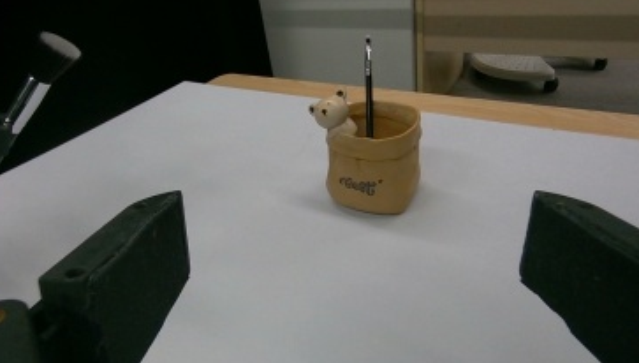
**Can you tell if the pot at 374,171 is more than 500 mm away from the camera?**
no

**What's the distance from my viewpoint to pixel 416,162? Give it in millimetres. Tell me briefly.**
Pixel 416,162 lies at roughly 318 mm from the camera.

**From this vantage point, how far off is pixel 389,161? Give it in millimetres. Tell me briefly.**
Measured from the camera, pixel 389,161 is 296 mm away.

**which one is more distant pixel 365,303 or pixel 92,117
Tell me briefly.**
Of pixel 365,303 and pixel 92,117, the one farther from the camera is pixel 92,117.

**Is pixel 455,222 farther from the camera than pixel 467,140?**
no

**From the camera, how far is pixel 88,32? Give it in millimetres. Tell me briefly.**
Pixel 88,32 appears at a camera distance of 1263 mm.

